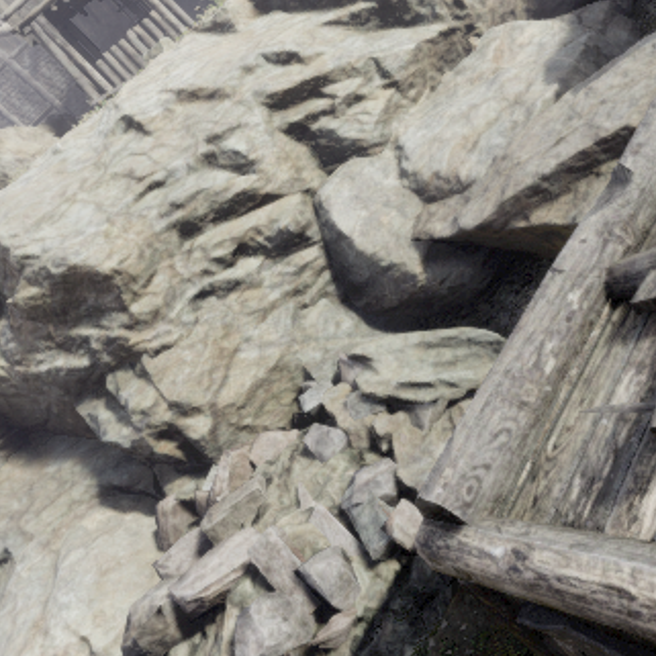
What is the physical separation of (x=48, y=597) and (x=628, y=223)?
1099 cm

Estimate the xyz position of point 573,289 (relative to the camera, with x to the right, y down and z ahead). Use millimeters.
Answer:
(1877, -296, 4745)

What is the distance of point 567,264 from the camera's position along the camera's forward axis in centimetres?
489

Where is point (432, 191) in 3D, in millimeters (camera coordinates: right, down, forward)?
(1838, -2387, 11034)

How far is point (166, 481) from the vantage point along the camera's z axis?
12.1m

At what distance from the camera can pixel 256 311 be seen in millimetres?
11911

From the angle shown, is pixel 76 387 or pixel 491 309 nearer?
pixel 491 309

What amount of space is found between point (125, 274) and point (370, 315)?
4.16 m

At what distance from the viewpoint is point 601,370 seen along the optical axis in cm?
434

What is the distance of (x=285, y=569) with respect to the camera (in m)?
8.76

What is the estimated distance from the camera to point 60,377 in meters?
12.6

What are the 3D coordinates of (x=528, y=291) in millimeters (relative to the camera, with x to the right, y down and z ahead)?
(3257, -599, 10168)

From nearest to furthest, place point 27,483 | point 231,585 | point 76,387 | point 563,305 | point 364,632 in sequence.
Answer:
point 563,305 → point 364,632 → point 231,585 → point 76,387 → point 27,483

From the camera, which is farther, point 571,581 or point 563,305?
point 563,305

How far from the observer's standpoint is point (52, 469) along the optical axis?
14118 mm

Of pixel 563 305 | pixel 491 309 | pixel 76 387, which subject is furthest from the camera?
pixel 76 387

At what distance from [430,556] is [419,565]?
385 cm

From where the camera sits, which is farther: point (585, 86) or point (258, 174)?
point (258, 174)

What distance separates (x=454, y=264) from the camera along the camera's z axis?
10.7m

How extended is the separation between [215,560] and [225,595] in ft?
1.51

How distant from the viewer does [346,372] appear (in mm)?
10711

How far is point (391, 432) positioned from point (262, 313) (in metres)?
3.65

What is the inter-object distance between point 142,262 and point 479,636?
7.90 meters
